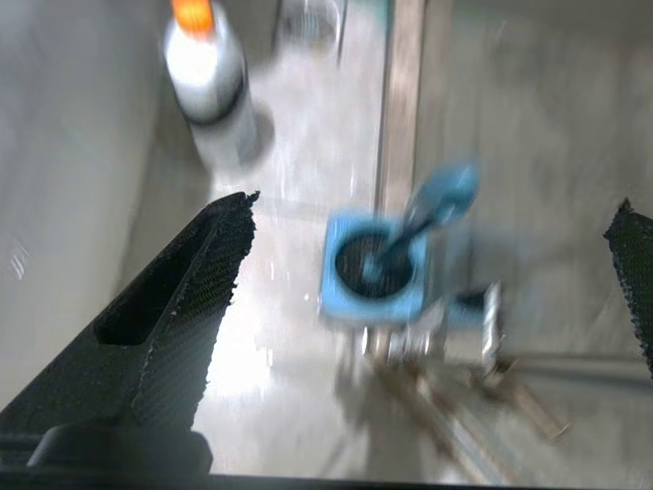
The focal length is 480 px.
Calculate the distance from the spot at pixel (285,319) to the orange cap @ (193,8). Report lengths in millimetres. 377 millimetres.
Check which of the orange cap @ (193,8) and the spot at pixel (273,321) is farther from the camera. The spot at pixel (273,321).
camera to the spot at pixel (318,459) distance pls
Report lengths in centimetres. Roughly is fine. 61 centimetres.
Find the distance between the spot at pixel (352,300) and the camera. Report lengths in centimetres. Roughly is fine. 48 centimetres.
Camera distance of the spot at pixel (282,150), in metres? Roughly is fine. 0.68 metres.
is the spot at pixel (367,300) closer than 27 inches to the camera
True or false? True.
